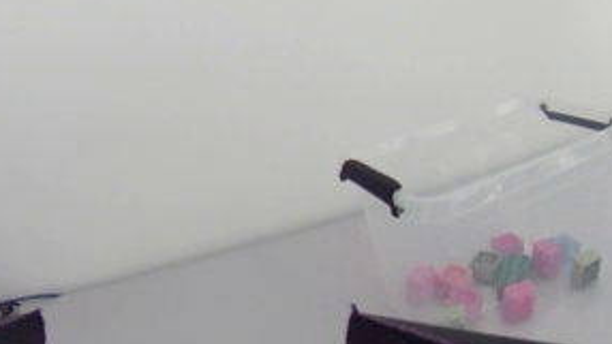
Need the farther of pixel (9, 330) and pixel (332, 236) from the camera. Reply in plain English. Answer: Checking pixel (9, 330) against pixel (332, 236), the farther from the camera turns out to be pixel (332, 236).
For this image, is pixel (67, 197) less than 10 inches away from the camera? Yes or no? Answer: no
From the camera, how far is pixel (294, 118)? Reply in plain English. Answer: The camera sees pixel (294, 118) at a depth of 29 inches.
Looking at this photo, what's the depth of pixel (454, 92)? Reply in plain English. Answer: From where the picture was taken, pixel (454, 92) is about 31 inches away.
